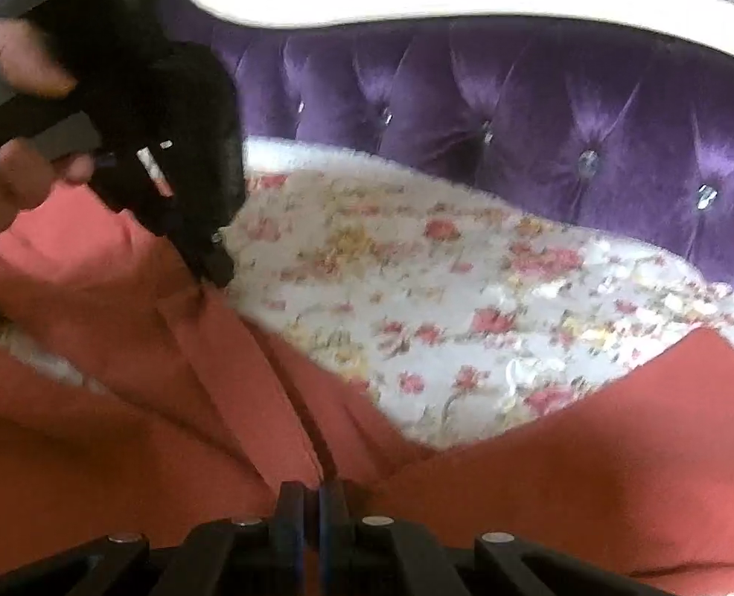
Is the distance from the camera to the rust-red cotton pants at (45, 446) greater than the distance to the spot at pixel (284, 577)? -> Yes.
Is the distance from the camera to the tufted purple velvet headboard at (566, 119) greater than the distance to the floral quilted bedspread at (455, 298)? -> Yes.
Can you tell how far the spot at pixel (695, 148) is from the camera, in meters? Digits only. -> 0.369
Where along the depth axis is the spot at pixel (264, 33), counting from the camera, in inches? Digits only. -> 22.5
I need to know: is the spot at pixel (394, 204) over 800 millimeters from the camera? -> No.
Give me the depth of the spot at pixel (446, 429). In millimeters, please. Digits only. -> 249
